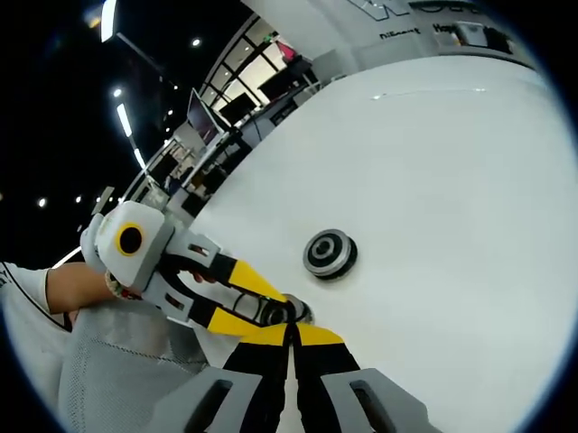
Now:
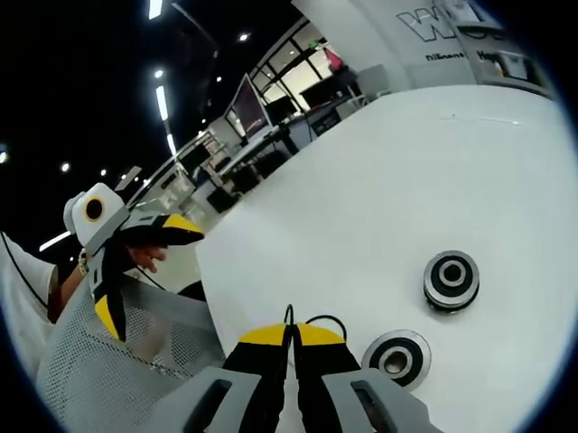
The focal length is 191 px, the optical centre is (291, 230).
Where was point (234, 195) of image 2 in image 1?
[206, 198]
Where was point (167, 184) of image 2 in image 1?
[141, 198]
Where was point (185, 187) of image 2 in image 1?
[159, 198]
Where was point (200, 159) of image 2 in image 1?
[169, 168]
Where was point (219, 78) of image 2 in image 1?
[175, 87]
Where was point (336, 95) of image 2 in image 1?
[293, 85]
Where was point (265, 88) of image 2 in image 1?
[225, 87]
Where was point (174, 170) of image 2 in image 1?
[146, 183]
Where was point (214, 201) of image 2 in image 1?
[188, 208]
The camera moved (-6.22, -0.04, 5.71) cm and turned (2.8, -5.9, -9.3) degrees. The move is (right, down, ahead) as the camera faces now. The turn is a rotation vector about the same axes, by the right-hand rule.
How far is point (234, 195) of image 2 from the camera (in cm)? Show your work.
Same point in image 1: (206, 198)
Lens distortion: too large to triangulate
Estimated depth ≈ 372.8 cm
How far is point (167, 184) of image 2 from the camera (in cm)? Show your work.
Same point in image 1: (141, 198)
Lens distortion: too large to triangulate
Estimated depth ≈ 454.5 cm
